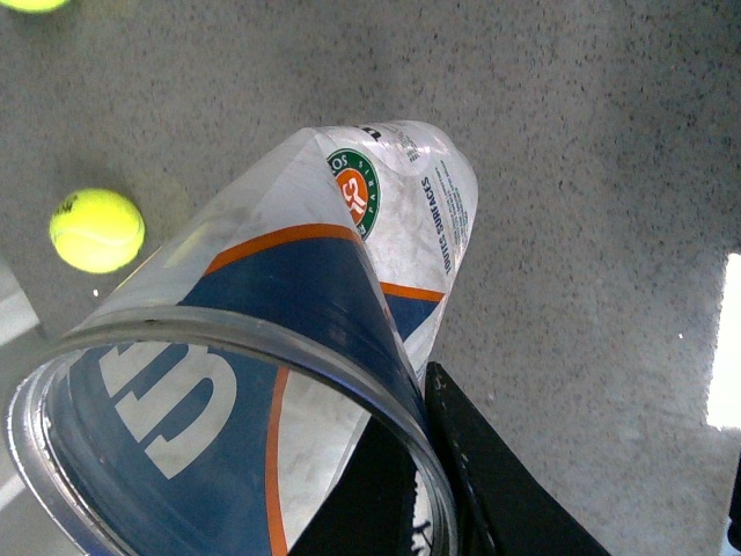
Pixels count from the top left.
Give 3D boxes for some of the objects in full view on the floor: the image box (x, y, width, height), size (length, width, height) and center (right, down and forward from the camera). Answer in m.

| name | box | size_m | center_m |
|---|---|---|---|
| yellow tennis ball | [50, 189, 95, 84] | [0.068, 0.050, 0.062] | [-0.225, -0.044, 0.394] |

